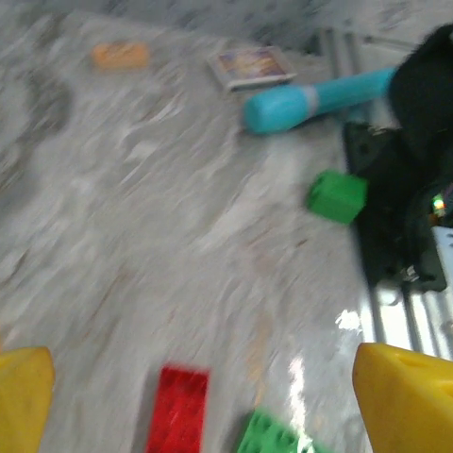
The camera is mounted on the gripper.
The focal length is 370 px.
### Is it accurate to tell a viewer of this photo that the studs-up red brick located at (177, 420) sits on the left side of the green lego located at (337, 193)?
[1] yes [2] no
1

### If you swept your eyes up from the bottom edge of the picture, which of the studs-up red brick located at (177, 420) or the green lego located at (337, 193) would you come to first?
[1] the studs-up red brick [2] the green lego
1

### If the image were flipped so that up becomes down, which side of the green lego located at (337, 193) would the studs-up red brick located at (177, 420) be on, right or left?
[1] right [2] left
2

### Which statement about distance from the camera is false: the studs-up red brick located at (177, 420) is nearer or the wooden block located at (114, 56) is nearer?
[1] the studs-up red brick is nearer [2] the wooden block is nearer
2

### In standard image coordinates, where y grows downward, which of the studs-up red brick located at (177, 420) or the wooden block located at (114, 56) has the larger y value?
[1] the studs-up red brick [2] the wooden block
1

